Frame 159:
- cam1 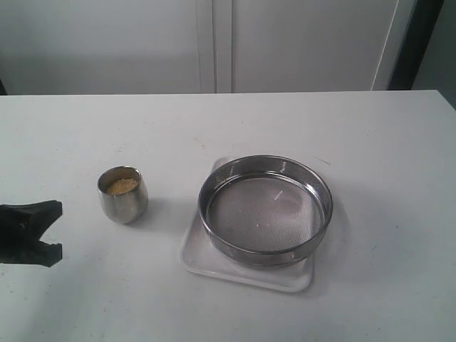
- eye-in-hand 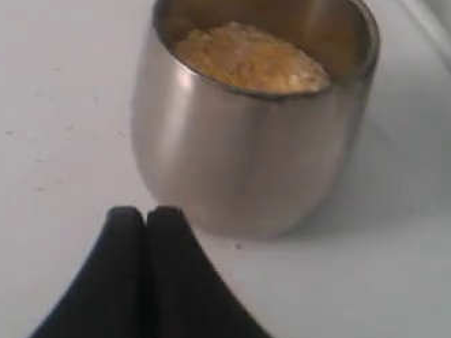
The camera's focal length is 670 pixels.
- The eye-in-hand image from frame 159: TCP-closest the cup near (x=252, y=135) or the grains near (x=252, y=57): the cup
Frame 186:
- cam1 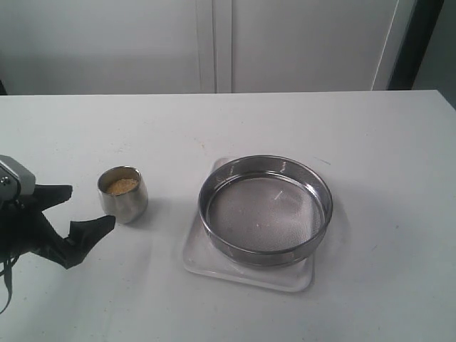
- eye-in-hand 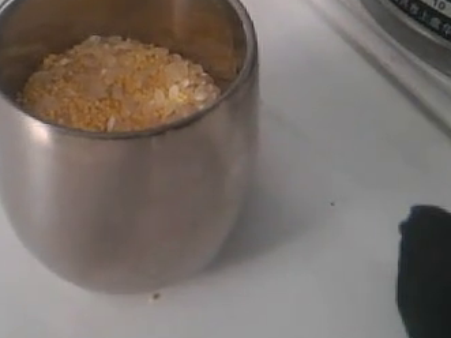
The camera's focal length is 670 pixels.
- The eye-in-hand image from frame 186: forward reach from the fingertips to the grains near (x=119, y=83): 8 cm
